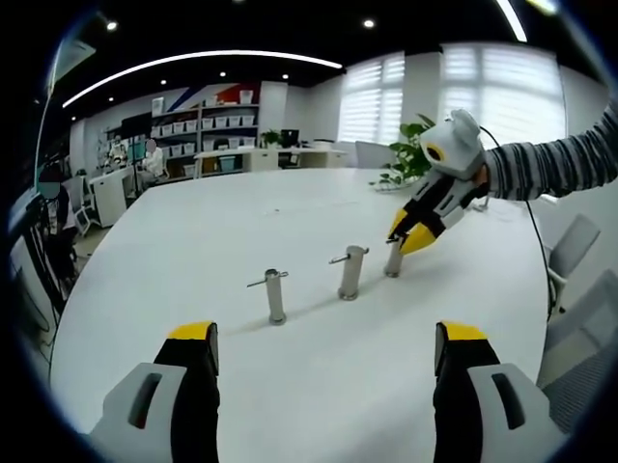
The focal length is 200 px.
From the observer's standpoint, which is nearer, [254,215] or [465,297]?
[465,297]

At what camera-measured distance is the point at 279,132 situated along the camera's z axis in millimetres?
3111

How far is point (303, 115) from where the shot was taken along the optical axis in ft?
16.02

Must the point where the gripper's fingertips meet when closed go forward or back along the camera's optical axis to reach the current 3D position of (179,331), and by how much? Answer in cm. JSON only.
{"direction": "back", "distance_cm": 4.0}

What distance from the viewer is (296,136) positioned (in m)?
3.43

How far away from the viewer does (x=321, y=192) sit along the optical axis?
0.66m

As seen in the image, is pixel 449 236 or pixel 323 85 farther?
pixel 323 85

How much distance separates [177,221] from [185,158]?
4.81 metres

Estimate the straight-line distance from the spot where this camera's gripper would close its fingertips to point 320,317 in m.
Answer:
0.10

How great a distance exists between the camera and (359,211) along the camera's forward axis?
20.58 inches

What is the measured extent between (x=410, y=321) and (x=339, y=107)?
15.364ft

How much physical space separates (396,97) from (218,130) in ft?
12.75

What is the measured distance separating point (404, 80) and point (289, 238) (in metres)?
3.33

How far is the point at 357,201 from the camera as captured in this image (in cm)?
60.5

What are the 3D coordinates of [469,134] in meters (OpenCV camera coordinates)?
(0.168, -0.116, 0.167)

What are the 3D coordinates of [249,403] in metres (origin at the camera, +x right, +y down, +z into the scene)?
(-0.057, 0.132, 0.113)

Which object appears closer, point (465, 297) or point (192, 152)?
point (465, 297)

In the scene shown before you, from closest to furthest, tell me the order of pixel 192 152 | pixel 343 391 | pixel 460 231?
pixel 343 391 → pixel 460 231 → pixel 192 152

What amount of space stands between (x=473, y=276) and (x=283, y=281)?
31.9 cm

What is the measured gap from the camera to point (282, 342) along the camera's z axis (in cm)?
17.5

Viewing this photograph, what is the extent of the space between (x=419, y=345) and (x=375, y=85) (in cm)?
399.9

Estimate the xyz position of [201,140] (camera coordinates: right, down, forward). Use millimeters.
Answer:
(-2824, -2241, 3806)

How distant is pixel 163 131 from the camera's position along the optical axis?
3.26m

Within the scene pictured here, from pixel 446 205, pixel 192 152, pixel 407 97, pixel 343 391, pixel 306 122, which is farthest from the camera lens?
pixel 306 122

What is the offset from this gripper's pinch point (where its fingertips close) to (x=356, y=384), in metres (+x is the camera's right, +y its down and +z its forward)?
(0.026, 0.067, 0.023)

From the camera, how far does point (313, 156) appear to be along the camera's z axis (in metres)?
3.32

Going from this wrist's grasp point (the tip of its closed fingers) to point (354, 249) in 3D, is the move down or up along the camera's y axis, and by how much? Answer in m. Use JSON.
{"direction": "up", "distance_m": 0.044}
